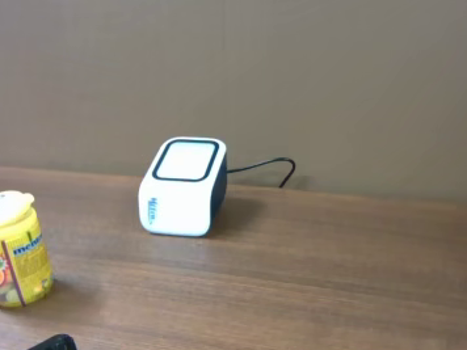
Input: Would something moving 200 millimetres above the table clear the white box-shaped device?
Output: Yes.
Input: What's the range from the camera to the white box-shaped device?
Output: 506 millimetres.
